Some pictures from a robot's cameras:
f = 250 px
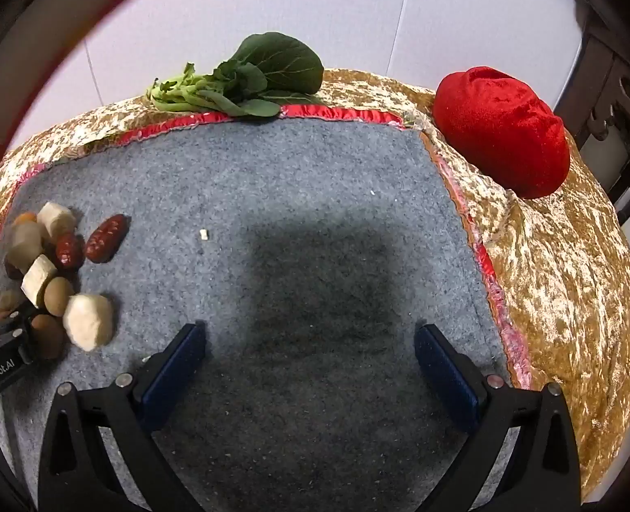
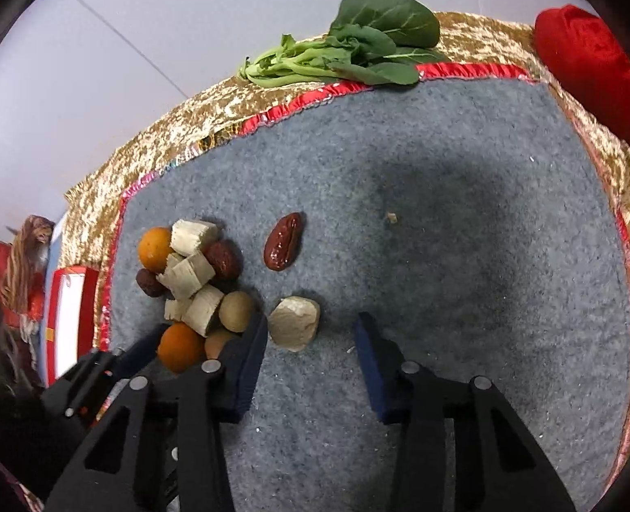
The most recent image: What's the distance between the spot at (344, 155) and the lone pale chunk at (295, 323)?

about 3.8 in

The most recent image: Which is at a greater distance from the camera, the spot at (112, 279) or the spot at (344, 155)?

the spot at (112, 279)

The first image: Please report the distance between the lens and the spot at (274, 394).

about 3.5 in

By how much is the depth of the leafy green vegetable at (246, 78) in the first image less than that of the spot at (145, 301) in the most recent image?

1.2 in

